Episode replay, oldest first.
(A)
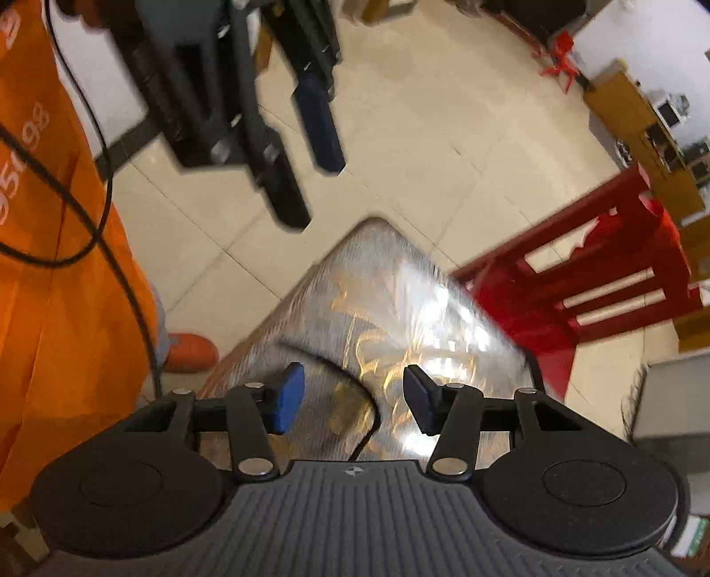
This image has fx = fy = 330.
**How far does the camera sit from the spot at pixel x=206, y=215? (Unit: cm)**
91.2

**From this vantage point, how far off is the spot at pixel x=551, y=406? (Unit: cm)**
7.4

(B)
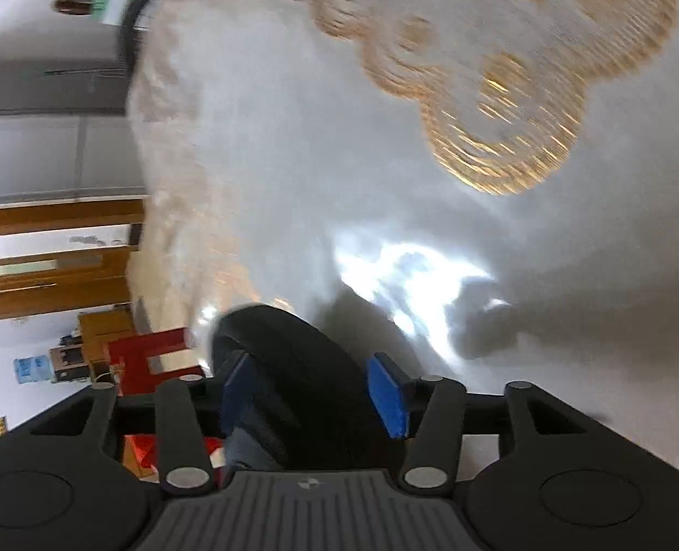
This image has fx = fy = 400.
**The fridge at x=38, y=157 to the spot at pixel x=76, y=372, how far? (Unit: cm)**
250.3

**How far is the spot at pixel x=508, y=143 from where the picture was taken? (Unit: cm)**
18.5

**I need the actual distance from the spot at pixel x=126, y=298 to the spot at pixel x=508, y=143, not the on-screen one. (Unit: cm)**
428.9

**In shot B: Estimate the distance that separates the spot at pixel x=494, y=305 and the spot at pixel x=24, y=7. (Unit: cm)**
242.0

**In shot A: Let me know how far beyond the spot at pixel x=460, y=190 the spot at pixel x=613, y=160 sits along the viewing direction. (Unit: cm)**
80.7

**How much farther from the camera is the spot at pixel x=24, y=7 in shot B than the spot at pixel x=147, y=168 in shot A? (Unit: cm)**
38.1

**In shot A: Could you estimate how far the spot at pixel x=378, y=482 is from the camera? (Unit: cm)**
5.3

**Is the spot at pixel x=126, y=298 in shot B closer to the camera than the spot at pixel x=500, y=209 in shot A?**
no

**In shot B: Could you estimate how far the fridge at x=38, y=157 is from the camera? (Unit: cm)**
151.6

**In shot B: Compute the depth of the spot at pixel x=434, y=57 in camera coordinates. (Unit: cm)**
20.7

